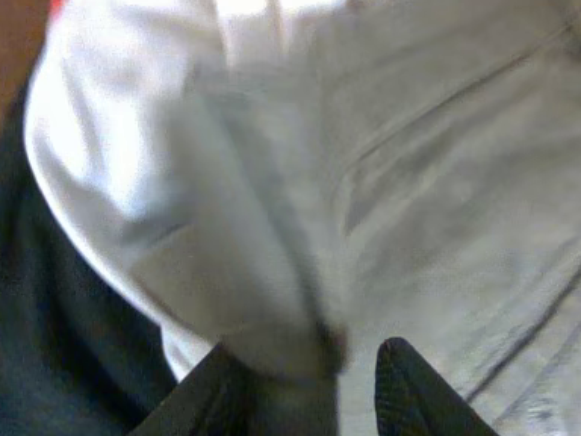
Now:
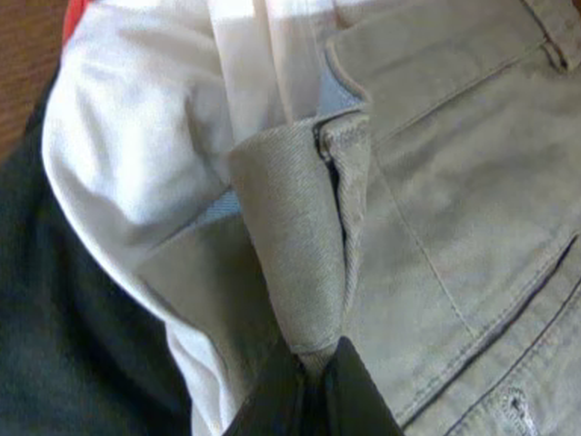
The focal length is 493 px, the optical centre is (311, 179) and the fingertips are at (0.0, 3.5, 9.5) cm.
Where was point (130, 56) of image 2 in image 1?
[124, 36]
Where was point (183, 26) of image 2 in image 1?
[183, 1]
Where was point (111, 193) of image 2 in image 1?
[102, 184]
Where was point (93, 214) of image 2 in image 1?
[82, 208]
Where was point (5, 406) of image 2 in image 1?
out of view
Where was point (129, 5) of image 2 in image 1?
out of view
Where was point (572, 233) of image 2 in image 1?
out of view
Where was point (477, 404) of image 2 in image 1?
[504, 417]
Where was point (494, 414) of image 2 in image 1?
[522, 427]
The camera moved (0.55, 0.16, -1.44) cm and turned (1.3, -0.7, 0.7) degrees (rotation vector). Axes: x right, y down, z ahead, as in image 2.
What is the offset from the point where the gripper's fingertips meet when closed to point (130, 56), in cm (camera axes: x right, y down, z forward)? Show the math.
Match in image 1: (124, 36)
Lens distortion: small
Corrected for the turn = (124, 36) rotated by (-1.3, 0.7, -0.7) degrees = (130, 51)
Parallax in y = 51 - 56 = -5 px, too small to triangulate
Estimated depth ≈ 14.7 cm
Right of the camera = (x - centre x) · depth / focal length = (130 - 311) · 14.7 / 493 = -5.4 cm
Down from the camera = (y - centre y) · depth / focal length = (56 - 179) · 14.7 / 493 = -3.7 cm
Offset = (right, down, depth) - fingertips = (-5.4, -3.7, 14.7) - (0.0, 3.5, 9.5) = (-5.4, -7.2, 5.2) cm
Between the fingers? no
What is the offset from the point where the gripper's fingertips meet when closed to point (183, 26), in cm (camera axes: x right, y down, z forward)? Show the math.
Match in image 1: (183, 1)
Lens distortion: small
Corrected for the turn = (183, 1) rotated by (-1.3, 0.7, -0.7) degrees = (188, 16)
Parallax in y = 16 - 26 = -10 px
Pixels from centre = 16 - 179 = -163 px
Depth = (focal length · move down - pixels from centre · move ahead) / parallax = (493 · 0.16 - (-163) · (-1.44)) / (-10) = (78.88 - 234.72) / (-10) = -155.84 / (-10) = 15.6 cm
Right of the camera = (x - centre x) · depth / focal length = (183 - 311) · 15.6 / 493 = -4.1 cm
Down from the camera = (y - centre y) · depth / focal length = (26 - 179) · 15.6 / 493 = -4.8 cm
Offset = (right, down, depth) - fingertips = (-4.1, -4.8, 15.6) - (0.0, 3.5, 9.5) = (-4.1, -8.3, 6.1) cm
Between the fingers? no
